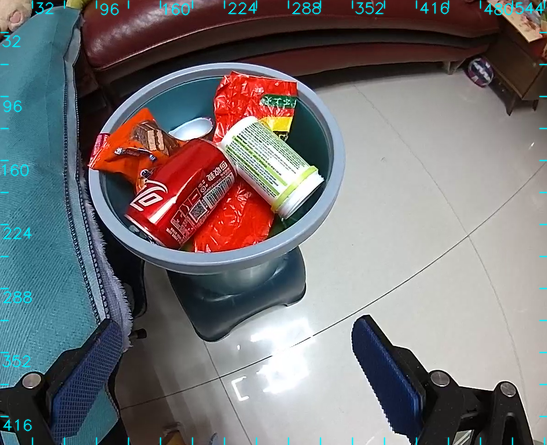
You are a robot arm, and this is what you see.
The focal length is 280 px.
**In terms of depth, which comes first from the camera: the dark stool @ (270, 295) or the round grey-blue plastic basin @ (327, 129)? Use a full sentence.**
Weighing the dark stool @ (270, 295) against the round grey-blue plastic basin @ (327, 129) for camera distance, the nearer is the round grey-blue plastic basin.

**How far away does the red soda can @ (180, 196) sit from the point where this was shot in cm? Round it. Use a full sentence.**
The red soda can @ (180, 196) lies at roughly 21 centimetres from the camera.

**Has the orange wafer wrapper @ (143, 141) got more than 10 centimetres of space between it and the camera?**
Yes.

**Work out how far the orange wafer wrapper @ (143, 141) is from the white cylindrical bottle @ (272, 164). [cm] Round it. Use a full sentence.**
A straight line from the orange wafer wrapper @ (143, 141) to the white cylindrical bottle @ (272, 164) would be 12 centimetres long.

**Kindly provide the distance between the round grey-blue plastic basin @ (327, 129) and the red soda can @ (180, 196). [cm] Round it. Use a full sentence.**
The round grey-blue plastic basin @ (327, 129) and the red soda can @ (180, 196) sit about 15 centimetres from each other.

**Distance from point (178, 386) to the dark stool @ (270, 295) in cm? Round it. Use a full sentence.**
In the real scene, the dark stool @ (270, 295) and point (178, 386) are separated by 30 centimetres, point to point.

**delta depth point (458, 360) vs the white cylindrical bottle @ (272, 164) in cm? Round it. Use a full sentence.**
Depth-wise, point (458, 360) exceeds the white cylindrical bottle @ (272, 164) by 33 centimetres.

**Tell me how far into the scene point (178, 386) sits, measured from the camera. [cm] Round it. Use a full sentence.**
From the lens, point (178, 386) is about 52 centimetres away.

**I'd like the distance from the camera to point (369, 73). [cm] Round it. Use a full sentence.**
The distance between the lens and point (369, 73) is 100 centimetres.

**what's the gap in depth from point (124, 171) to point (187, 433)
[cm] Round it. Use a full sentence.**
Point (187, 433) sits deeper in the scene than point (124, 171), by 24 centimetres.

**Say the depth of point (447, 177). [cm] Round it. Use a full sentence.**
The estimated depth of point (447, 177) from the camera is 81 centimetres.

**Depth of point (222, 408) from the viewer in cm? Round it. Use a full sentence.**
The scene depth at point (222, 408) is 50 centimetres.

